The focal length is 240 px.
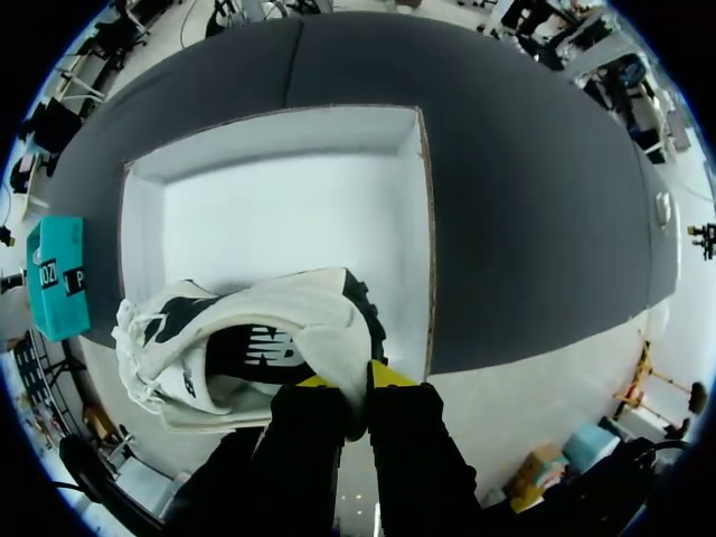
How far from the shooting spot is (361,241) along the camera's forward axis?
11.49 inches

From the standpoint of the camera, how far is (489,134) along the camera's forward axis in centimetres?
28.3

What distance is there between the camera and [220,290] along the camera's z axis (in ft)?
0.96

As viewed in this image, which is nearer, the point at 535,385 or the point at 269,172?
the point at 269,172

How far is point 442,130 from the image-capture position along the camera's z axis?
0.28 m

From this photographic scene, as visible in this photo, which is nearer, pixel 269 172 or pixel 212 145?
pixel 212 145

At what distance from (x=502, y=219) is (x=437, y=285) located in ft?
0.47

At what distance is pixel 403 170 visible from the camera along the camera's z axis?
0.28m

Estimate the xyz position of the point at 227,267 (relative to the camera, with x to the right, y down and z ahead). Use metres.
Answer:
(-0.179, -0.009, 0.289)

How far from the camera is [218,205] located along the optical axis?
28.1cm

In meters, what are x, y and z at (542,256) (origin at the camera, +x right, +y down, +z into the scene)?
(0.305, -0.029, 0.305)

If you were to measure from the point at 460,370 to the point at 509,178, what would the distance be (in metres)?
0.31

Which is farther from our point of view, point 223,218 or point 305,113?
point 223,218

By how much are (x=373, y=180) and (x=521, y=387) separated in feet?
1.62

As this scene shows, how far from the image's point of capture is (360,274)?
0.30 m

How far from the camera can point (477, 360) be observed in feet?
1.04

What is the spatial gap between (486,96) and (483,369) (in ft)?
1.54
